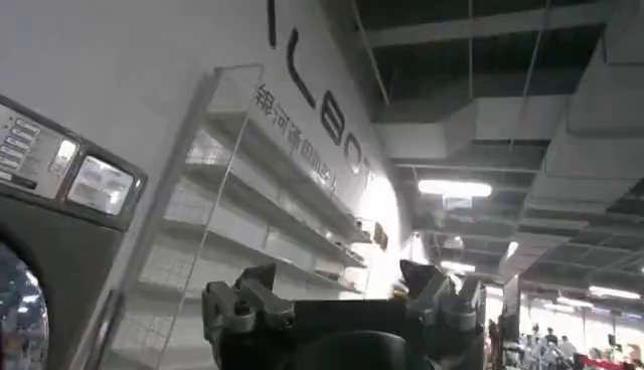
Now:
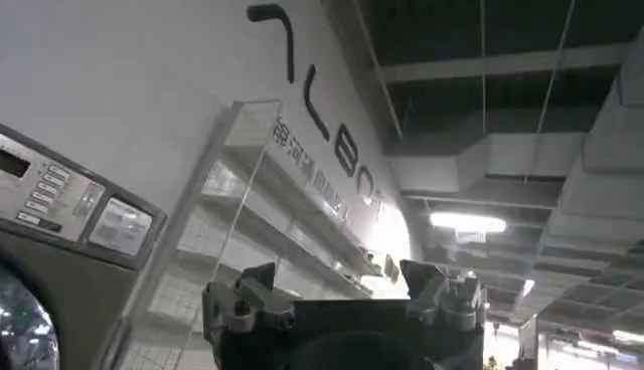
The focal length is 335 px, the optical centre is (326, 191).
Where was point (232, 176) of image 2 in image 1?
[217, 144]
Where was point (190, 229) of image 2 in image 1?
[176, 199]
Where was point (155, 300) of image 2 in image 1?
[146, 269]
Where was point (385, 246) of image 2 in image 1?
[374, 214]
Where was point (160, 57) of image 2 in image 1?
[132, 19]
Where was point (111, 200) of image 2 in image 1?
[87, 158]
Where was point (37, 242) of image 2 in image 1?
[11, 199]
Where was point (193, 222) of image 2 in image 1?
[179, 192]
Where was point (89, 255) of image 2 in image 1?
[68, 214]
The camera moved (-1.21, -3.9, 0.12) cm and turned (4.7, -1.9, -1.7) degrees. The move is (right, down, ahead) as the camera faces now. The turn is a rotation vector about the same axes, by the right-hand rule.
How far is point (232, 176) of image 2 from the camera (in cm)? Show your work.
In image 1: (217, 144)
Lens distortion: small
Without the rotation = (217, 144) rotated by (-4.7, 1.9, 1.7) degrees = (231, 169)
Parallax in y = 169 - 176 = -7 px, too small to triangulate
Depth by eye ~ 197.4 cm
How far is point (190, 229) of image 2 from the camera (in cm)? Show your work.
In image 1: (176, 199)
Lens distortion: small
Without the rotation = (176, 199) rotated by (-4.7, 1.9, 1.7) degrees = (188, 222)
Parallax in y = 222 - 229 = -7 px, too small to triangulate
Depth by eye ~ 176.5 cm
